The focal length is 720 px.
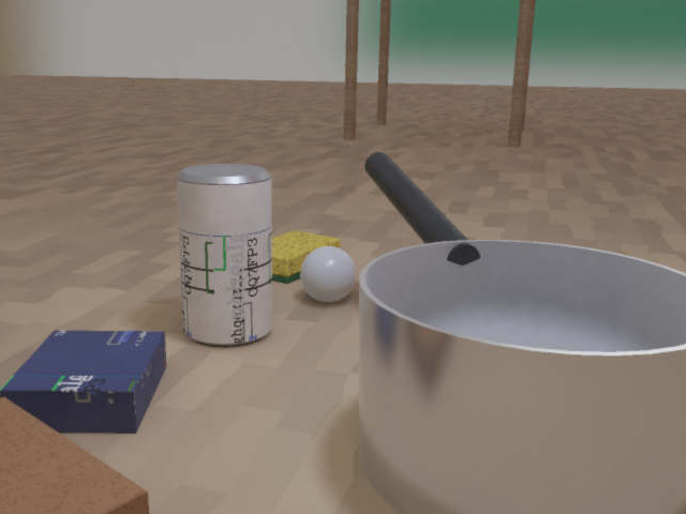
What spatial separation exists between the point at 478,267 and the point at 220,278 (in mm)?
173

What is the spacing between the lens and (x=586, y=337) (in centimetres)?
42.7

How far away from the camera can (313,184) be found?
3.712 ft

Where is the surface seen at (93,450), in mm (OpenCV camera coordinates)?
(-131, 102, 371)

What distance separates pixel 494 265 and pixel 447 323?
0.148 feet

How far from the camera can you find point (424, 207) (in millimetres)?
476

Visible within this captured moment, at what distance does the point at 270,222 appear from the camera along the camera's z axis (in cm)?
50.5

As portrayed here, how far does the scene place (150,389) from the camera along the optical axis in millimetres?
422

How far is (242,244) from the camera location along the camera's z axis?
48.4cm

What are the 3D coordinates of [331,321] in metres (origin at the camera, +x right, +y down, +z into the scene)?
(-0.009, 0.050, 0.559)

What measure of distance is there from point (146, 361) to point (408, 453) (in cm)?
17.7

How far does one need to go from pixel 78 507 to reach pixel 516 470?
6.74 inches

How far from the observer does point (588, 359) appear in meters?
0.272

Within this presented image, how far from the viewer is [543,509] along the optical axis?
29.2 centimetres

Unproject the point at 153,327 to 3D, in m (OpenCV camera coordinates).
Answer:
(-0.144, 0.053, 0.539)

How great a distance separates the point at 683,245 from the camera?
2.658 ft

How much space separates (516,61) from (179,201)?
49.35 inches

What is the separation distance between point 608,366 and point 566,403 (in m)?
0.021
